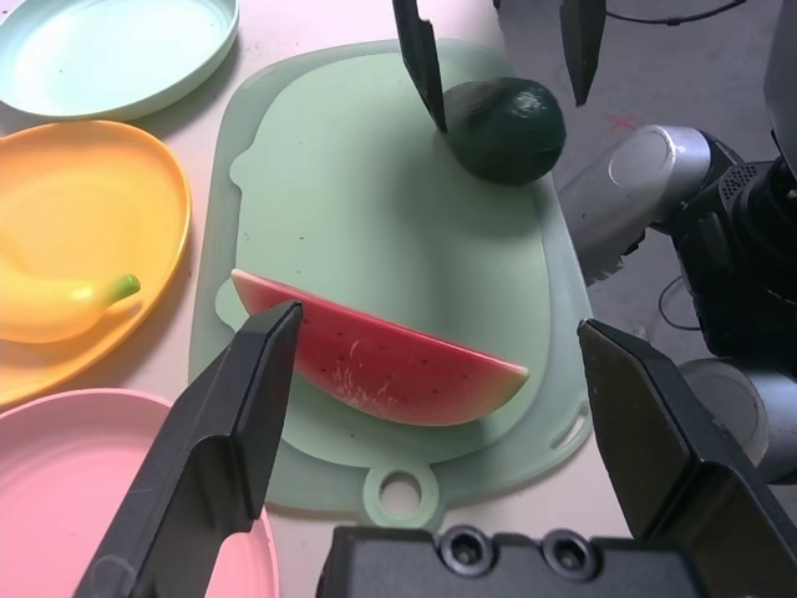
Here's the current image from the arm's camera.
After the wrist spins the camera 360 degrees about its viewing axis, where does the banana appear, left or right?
Left
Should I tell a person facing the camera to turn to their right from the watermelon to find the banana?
Yes
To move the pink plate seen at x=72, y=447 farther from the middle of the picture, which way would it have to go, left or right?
Left
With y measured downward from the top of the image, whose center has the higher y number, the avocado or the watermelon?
The watermelon
